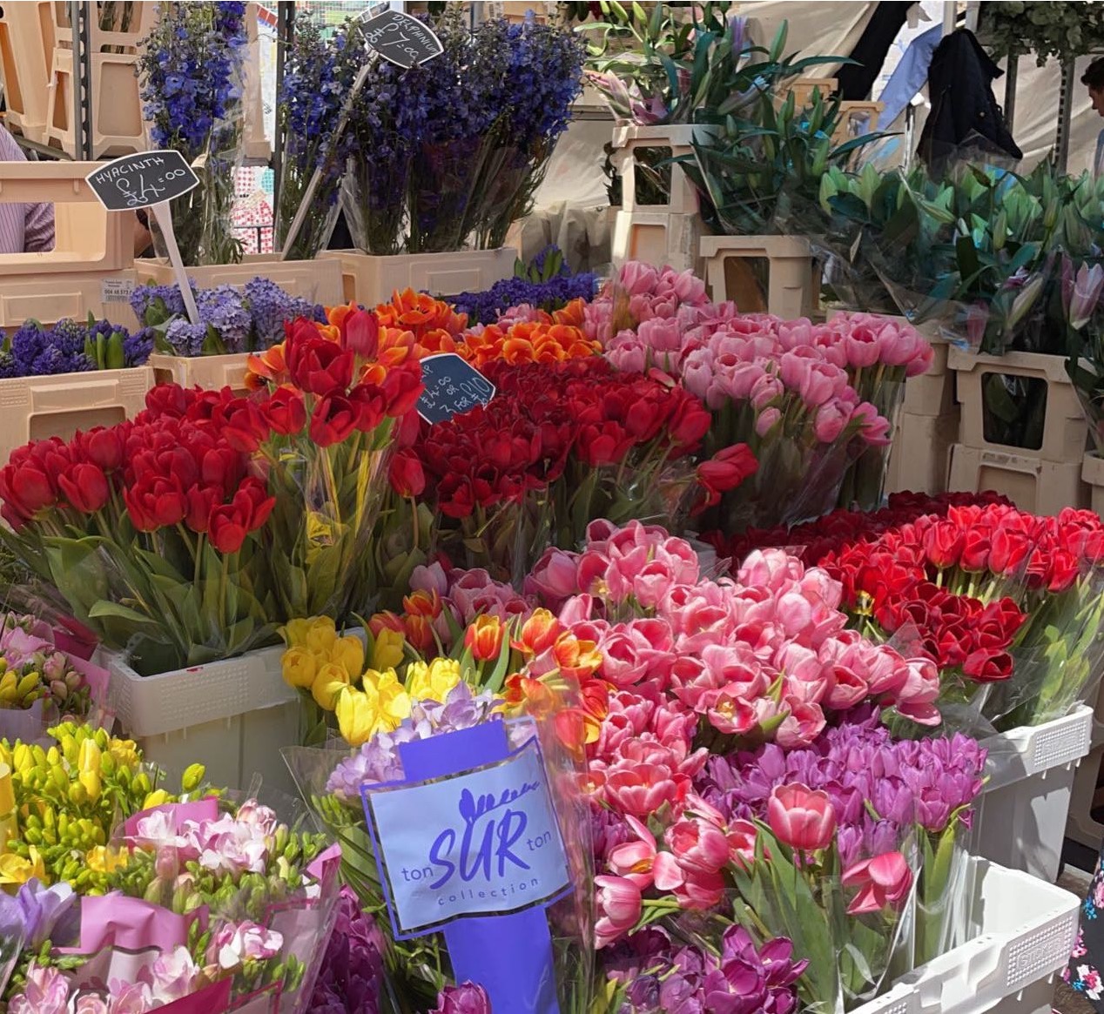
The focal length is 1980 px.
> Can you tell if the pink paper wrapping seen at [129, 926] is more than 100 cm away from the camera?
yes
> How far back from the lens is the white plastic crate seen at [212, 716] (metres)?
2.567 m
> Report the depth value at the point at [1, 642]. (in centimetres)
255.6 cm
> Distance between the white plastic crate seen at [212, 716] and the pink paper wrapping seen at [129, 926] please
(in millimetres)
644 mm
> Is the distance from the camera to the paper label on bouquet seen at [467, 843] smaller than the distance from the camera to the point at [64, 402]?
yes
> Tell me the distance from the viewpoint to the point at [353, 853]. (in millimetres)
2187 mm
